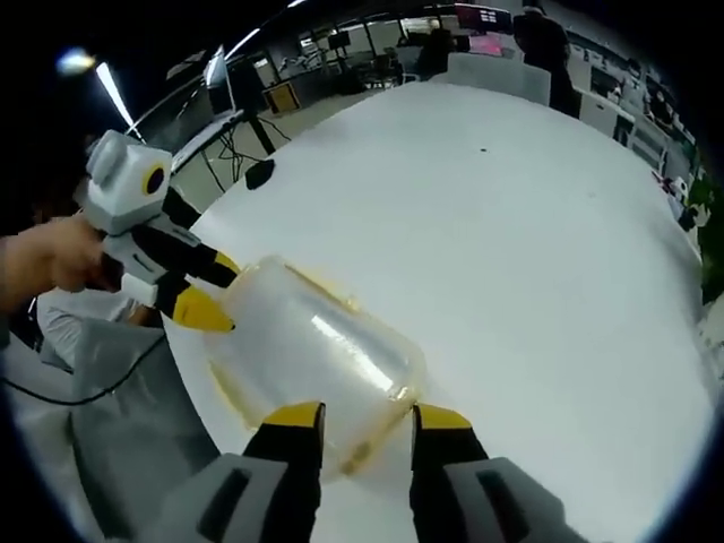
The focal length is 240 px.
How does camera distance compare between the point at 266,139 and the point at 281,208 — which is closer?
the point at 281,208

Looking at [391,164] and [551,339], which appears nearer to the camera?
[551,339]

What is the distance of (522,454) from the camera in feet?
0.426

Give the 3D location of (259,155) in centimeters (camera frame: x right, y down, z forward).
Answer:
(-118.5, -150.6, 222.1)

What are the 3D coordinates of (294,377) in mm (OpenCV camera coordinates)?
(-64, 83, 204)

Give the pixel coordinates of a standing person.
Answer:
[543, 40]

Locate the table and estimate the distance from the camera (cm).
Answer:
(543, 226), 23.3 cm

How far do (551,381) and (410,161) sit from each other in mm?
369

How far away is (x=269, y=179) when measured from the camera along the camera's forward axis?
0.444m

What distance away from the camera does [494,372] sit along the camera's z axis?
0.175 meters

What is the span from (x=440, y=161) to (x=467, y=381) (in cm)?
33.2

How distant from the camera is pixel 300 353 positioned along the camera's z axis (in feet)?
0.701

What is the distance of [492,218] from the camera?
0.840ft

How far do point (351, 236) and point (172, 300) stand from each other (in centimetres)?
21.4

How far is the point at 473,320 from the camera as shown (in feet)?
0.666

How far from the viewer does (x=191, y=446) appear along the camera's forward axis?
188 millimetres

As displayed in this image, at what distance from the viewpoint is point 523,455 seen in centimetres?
12.9

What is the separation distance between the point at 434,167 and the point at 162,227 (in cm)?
37.1

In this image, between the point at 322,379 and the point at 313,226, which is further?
the point at 313,226
